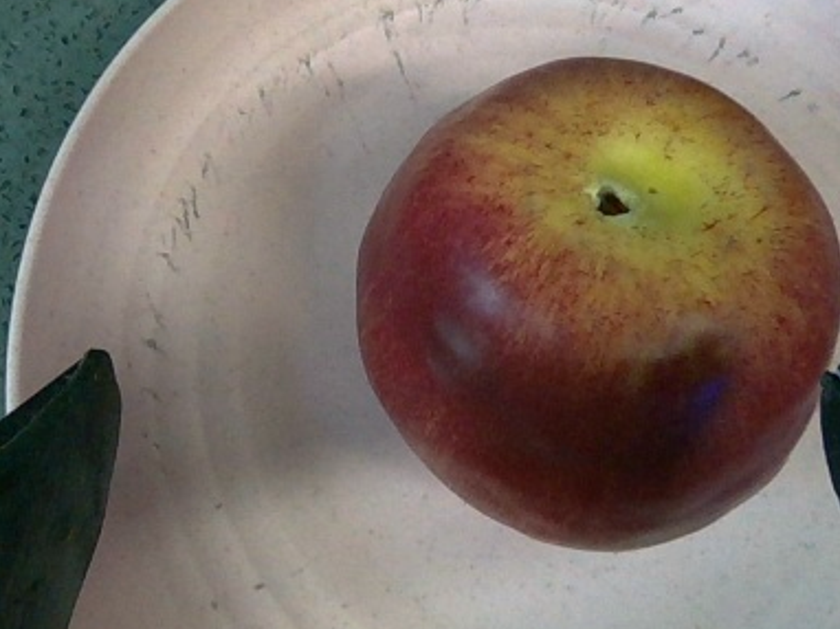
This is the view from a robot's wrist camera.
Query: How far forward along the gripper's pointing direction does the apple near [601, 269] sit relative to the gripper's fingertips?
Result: 2.1 cm
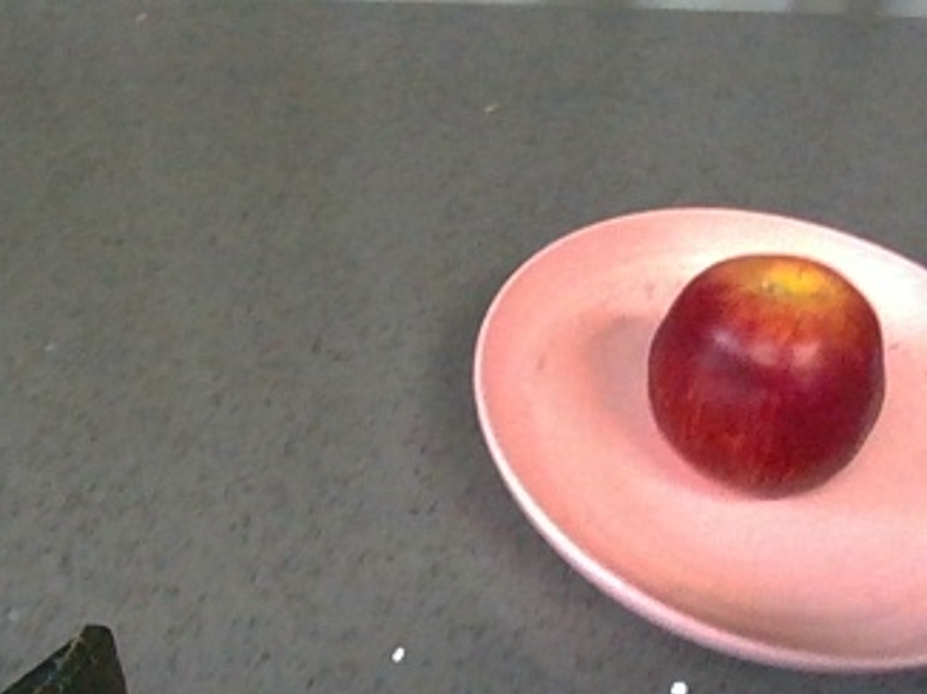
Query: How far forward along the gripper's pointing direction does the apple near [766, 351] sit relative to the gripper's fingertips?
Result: 25.2 cm
